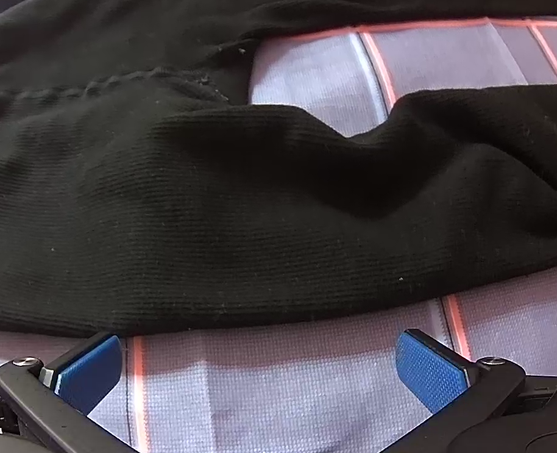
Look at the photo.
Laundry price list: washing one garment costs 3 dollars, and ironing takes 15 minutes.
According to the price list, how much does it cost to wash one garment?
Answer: Washing one garment costs 3 dollars.
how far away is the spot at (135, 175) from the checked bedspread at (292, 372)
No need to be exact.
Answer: 5 inches
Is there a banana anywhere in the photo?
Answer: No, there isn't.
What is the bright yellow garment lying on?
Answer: The garment is black, and it's on a striped cloth.
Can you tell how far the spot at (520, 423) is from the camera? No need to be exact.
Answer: 3 inches
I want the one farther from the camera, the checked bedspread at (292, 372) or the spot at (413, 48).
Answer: The spot at (413, 48)
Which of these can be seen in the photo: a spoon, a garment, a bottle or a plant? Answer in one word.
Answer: Garment
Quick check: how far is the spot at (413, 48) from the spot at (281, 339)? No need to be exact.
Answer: 8 inches
